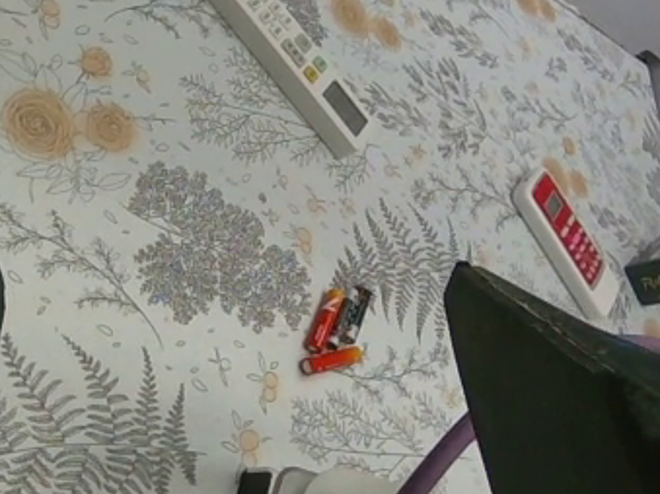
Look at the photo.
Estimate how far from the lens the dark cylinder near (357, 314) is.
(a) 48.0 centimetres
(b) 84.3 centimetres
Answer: (a) 48.0 centimetres
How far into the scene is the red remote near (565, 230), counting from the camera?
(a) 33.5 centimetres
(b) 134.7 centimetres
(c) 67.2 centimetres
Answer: (c) 67.2 centimetres
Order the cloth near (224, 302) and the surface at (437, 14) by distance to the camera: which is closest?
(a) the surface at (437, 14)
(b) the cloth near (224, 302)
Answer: (b) the cloth near (224, 302)
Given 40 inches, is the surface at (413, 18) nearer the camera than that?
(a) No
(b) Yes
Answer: (b) Yes
